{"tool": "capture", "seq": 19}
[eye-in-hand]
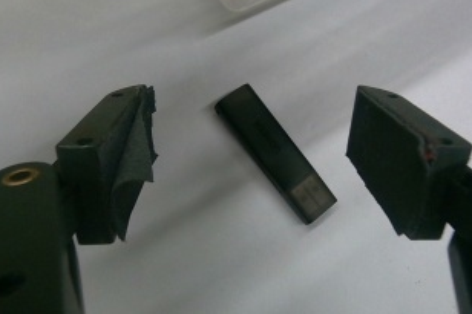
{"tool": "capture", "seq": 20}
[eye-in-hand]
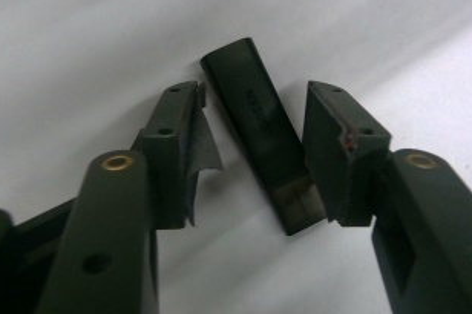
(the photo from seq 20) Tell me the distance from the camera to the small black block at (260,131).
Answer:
4.2 inches
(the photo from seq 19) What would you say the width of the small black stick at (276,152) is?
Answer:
0.7 inches
